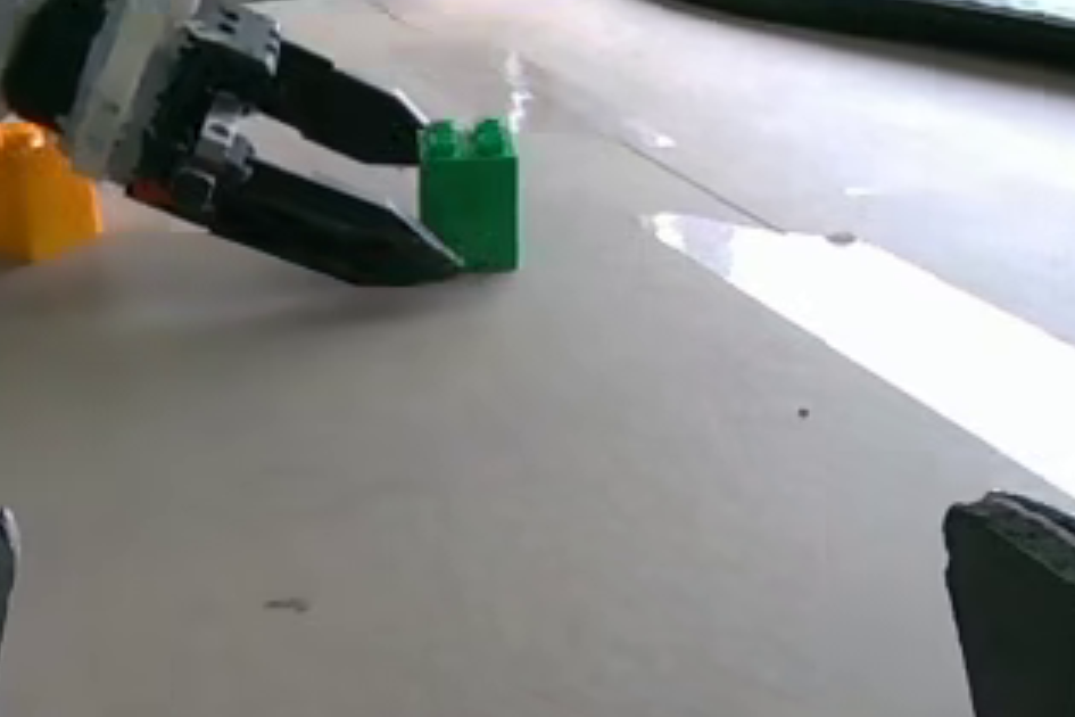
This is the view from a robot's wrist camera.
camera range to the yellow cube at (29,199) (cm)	43.5
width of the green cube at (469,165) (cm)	2.9
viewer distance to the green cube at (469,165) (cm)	40.5
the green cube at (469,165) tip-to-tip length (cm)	4.2
